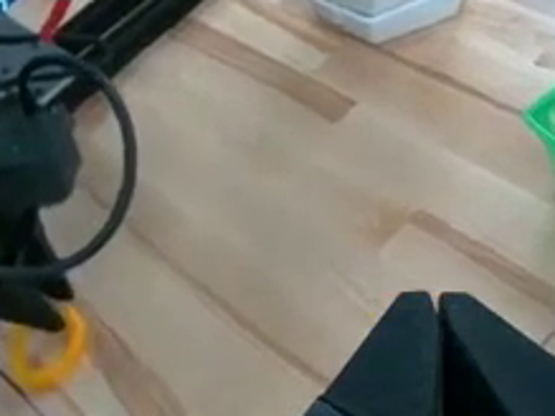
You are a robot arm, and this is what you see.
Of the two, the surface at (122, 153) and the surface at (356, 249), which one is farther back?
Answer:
surface at (122, 153)
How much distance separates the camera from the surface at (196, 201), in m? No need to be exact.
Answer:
0.57
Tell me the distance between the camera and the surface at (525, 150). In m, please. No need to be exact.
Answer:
0.50
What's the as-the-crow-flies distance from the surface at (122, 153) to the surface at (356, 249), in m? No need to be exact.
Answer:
0.21
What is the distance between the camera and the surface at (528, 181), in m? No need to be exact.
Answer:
0.48
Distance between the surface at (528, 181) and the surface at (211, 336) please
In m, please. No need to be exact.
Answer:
0.21
